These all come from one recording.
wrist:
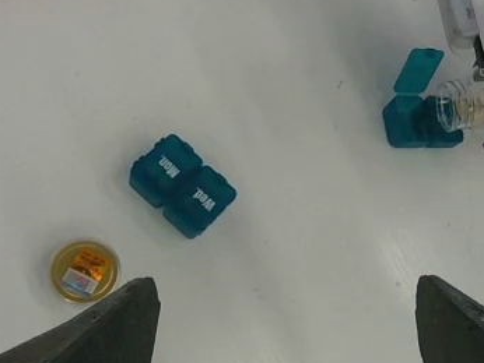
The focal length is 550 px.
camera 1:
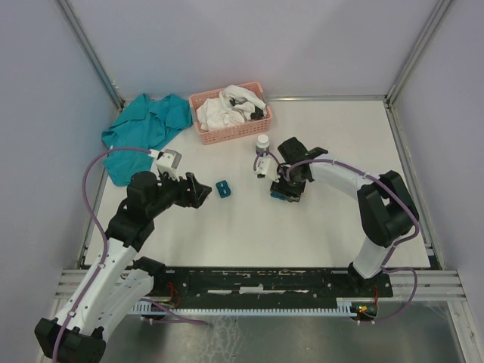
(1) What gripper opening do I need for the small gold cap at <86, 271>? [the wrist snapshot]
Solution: Approx. 4 cm.
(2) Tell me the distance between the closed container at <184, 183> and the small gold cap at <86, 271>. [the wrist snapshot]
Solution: Approx. 8 cm.
